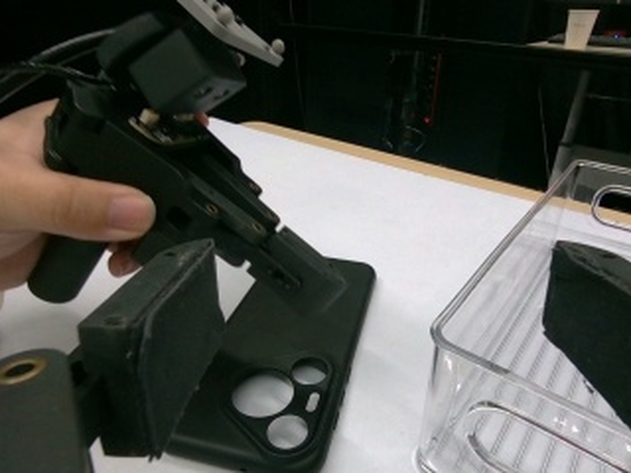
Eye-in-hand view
(1) please estimate depth for the surface at column 156, row 202
[a] 11.7 centimeters
[b] 17.7 centimeters
Solution: b
(2) What's the distance from my viewpoint to the surface at column 221, row 182?
[a] 13.6 centimeters
[b] 21.1 centimeters
Solution: b
(3) I want to know how far the surface at column 419, row 251 is from the camera.
[a] 34.4 centimeters
[b] 7.6 centimeters
[c] 16.2 centimeters
[d] 3.6 centimeters
Solution: a
(4) Looking at this photo, what's the depth of the surface at column 10, row 347?
[a] 25.1 centimeters
[b] 14.1 centimeters
Solution: a
